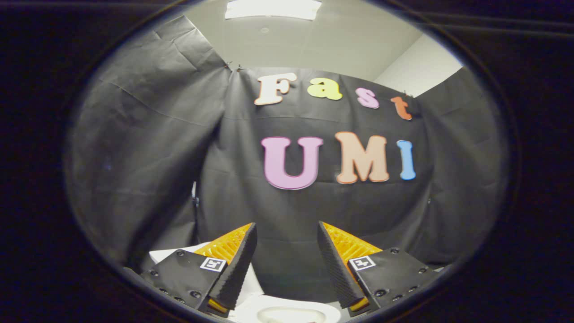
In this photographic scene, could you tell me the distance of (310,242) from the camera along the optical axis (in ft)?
2.032

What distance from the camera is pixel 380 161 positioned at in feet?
2.315

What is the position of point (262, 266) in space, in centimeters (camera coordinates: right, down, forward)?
(-14.2, 57.4, 56.8)

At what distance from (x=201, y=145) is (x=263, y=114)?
0.403 meters

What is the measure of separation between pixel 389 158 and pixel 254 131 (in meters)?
0.800

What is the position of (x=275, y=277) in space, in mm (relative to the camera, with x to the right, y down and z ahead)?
(-80, 649, 548)

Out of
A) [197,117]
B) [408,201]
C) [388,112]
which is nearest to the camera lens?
[197,117]

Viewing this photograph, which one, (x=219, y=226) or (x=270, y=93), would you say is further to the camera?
(x=270, y=93)

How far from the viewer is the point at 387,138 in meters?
0.756

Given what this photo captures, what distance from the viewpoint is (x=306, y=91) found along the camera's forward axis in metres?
0.829

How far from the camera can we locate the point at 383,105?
0.846m

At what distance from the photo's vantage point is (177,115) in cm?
47.4

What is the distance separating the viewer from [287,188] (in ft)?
2.293

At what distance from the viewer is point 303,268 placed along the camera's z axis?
0.571 metres

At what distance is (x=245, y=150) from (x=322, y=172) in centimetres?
41.3

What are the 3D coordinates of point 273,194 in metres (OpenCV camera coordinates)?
(-0.083, 0.152, 0.691)

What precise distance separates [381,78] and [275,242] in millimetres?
2936

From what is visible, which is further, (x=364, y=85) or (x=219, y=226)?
(x=364, y=85)

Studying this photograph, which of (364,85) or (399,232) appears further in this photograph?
(364,85)

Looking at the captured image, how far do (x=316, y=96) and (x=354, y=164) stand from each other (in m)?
0.533

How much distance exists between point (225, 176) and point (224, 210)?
19.6 centimetres

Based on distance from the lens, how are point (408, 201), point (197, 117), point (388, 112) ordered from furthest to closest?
point (388, 112), point (408, 201), point (197, 117)

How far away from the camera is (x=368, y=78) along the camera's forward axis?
1857 millimetres
